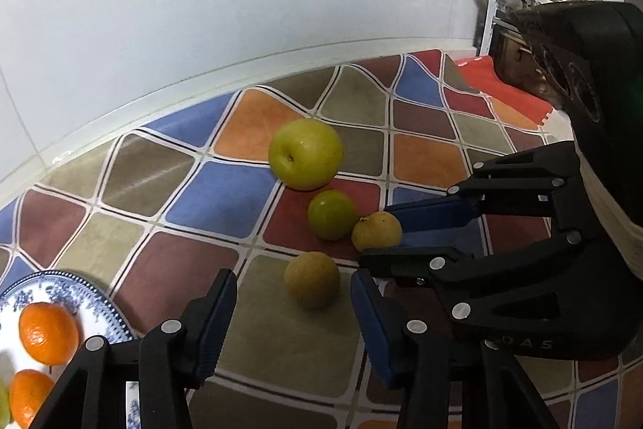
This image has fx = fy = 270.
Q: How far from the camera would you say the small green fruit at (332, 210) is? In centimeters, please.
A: 15.0 centimeters
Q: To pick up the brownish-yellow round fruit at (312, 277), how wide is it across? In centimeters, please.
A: 2.6 centimeters
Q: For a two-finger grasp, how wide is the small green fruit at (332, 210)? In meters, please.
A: 0.028 meters
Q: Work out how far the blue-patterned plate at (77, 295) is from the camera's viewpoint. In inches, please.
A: 4.9 inches
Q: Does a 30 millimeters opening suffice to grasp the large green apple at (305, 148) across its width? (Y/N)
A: N
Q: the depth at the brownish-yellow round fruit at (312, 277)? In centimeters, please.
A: 12.4 centimeters
